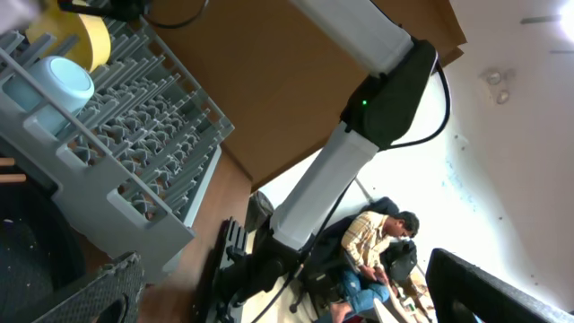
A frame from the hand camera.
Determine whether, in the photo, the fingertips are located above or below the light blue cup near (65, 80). Below.
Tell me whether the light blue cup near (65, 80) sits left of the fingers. Yep.
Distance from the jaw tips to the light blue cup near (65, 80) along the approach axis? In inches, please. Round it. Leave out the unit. 10
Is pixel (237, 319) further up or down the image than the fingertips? Down.
